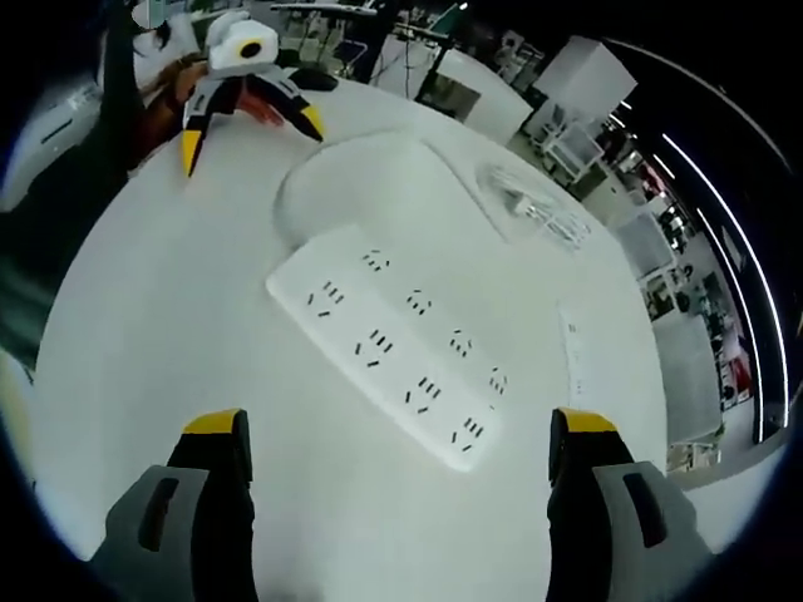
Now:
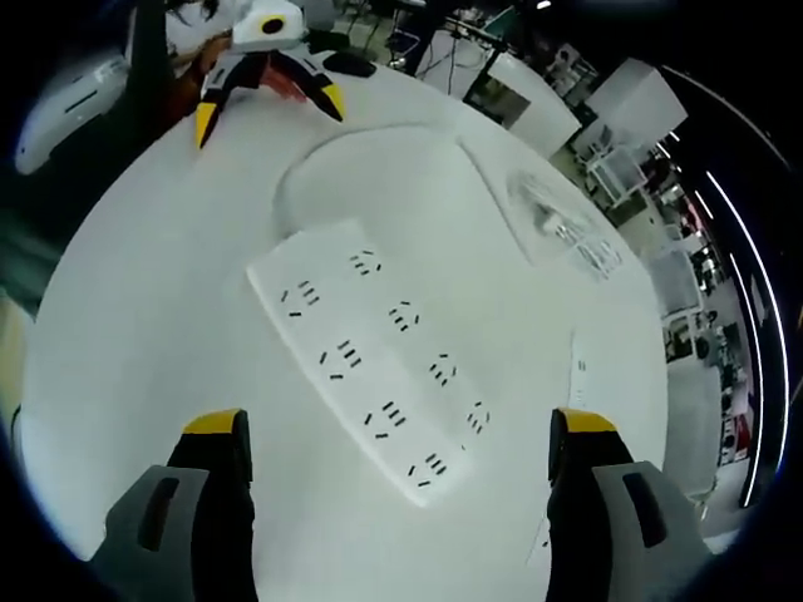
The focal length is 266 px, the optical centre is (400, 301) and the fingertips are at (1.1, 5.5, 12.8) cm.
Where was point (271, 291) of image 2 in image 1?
[296, 296]
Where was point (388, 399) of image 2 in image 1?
[421, 376]
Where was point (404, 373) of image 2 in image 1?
[429, 351]
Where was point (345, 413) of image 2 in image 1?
[384, 396]
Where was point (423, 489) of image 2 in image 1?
[467, 453]
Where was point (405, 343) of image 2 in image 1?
[425, 324]
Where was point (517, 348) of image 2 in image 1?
[514, 318]
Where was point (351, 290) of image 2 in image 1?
[370, 285]
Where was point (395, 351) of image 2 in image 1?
[418, 333]
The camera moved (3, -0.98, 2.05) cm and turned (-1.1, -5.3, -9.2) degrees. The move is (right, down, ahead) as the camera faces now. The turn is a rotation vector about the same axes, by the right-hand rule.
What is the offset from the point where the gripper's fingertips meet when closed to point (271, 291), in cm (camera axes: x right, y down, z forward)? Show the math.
Same point in image 1: (296, 296)
Lens distortion: too large to triangulate
Depth by eye ~ 15.9 cm
Right of the camera ~ -8.4 cm
Down from the camera ~ -0.6 cm
From the fingertips = (right, down, depth) - fingertips = (-8.4, -0.6, 15.9) - (1.1, 5.5, 12.8) = (-9.5, -6.1, 3.1) cm
If I closed now, would that point be between the fingertips? no
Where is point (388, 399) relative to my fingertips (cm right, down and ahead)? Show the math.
Same point in image 1: (421, 376)
Lens distortion: small
With the camera's turn undone = (421, 376) rotated by (1.1, 5.3, 9.2) degrees = (434, 376)
Shift in x = 434 - 388 = 46 px
Pixels from centre = 434 - 400 = 34 px
Depth = (focal length * move right - pixels from centre * move ahead) / shift = (266 * 3 - 34 * 2.05) / 46 = (798 - 69.7) / 46 = 728.3 / 46 = 15.8 cm
Right of the camera ~ -0.8 cm
Down from the camera ~ 6.1 cm
From the fingertips = (right, down, depth) - fingertips = (-0.8, 6.1, 15.8) - (1.1, 5.5, 12.8) = (-1.9, 0.6, 3.0) cm
If I closed now, would that point be between the fingertips? no
